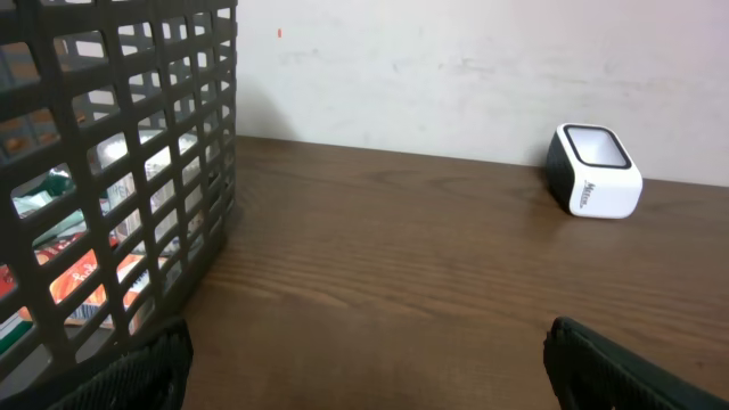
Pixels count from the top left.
what depth is the grey basket near (117, 67) at
Measure in centimeters. Leave out the unit.
17.1

by how far is the grey basket near (117, 67) above or below the gripper axis in the wrist cam image
Measure in centimeters.
5.5 up

Which way to the grey basket near (117, 67) from the tool tip, left or right?
left

